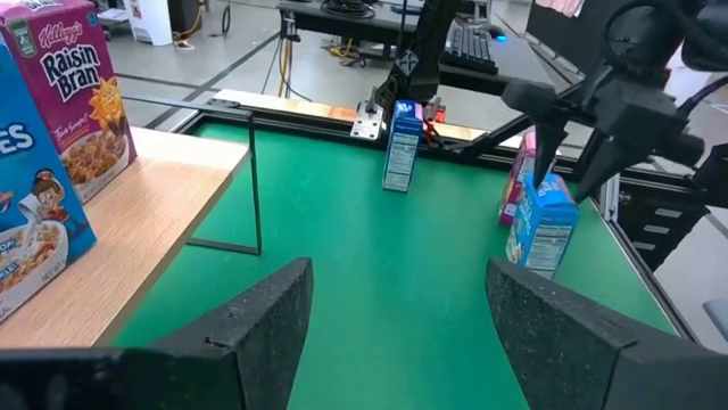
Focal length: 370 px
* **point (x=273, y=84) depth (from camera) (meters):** 3.082
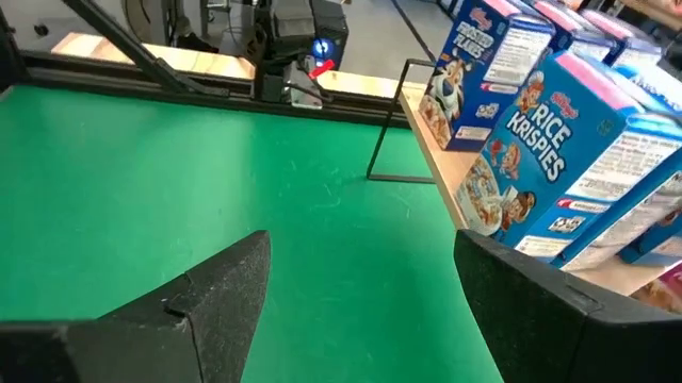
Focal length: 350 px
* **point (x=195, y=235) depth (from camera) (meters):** 0.375
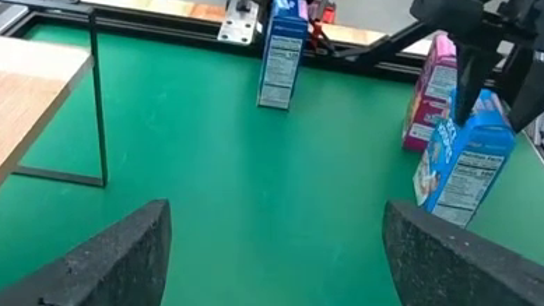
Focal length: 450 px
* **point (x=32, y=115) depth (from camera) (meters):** 0.270
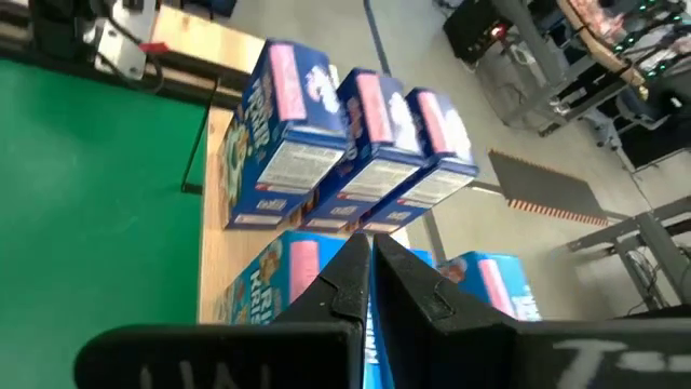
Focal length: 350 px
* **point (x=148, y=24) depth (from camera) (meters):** 0.470
